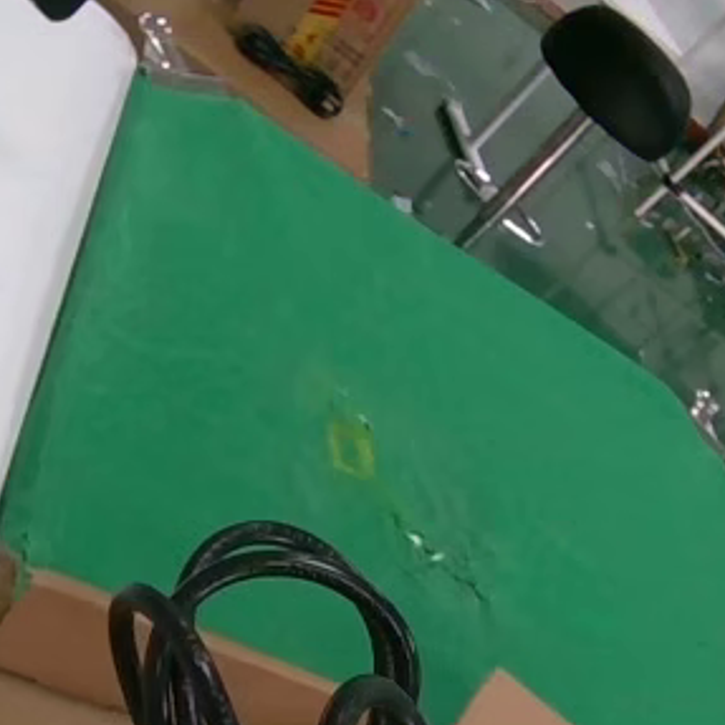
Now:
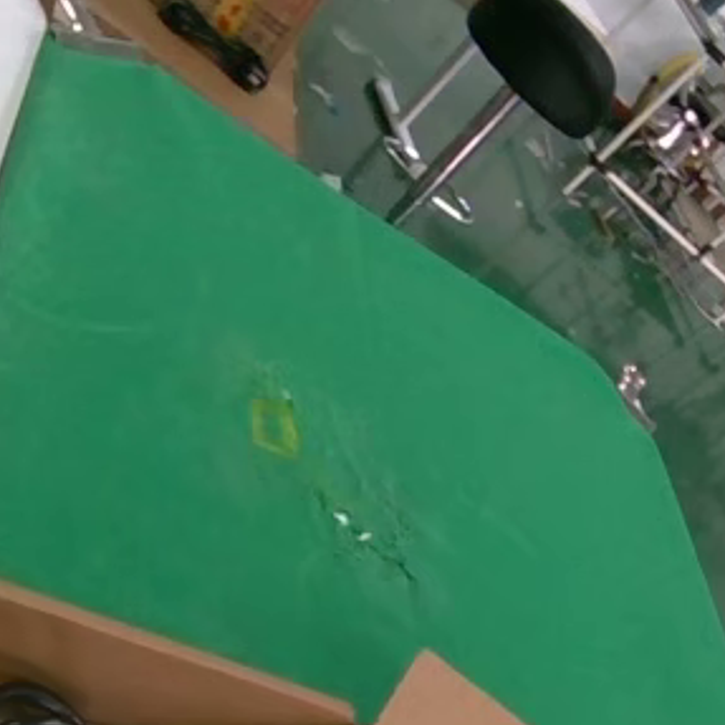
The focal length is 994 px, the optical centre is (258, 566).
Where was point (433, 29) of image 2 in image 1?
[505, 51]
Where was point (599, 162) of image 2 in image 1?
[673, 184]
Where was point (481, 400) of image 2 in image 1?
[553, 424]
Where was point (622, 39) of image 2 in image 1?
[698, 59]
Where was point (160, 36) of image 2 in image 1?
[241, 68]
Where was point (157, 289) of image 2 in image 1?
[241, 315]
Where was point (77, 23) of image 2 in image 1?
[165, 61]
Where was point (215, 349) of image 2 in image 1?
[296, 374]
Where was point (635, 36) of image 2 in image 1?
[711, 56]
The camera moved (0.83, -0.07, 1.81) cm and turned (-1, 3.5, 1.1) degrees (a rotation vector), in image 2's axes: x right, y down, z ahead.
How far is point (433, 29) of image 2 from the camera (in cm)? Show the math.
Match in image 1: (505, 51)
Lens distortion: too large to triangulate
Depth ≈ 411.8 cm
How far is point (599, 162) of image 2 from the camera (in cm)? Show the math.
Match in image 1: (673, 184)
Lens distortion: small
With the camera's turn undone = (673, 184) rotated by (1, -3.5, -1.1) degrees = (599, 166)
Disparity in y = 166 − 162 = 4 px, too small to triangulate
Depth ≈ 438.9 cm
